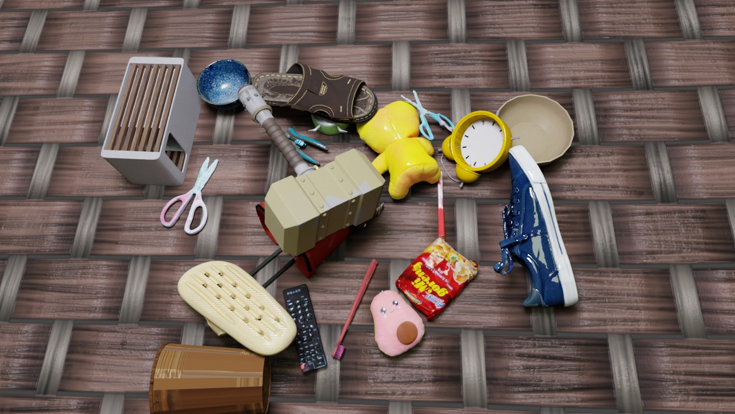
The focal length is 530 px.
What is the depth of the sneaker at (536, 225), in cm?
93.1
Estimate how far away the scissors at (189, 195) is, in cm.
105.6
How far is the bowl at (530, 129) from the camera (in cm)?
103.6
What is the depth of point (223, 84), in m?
1.088
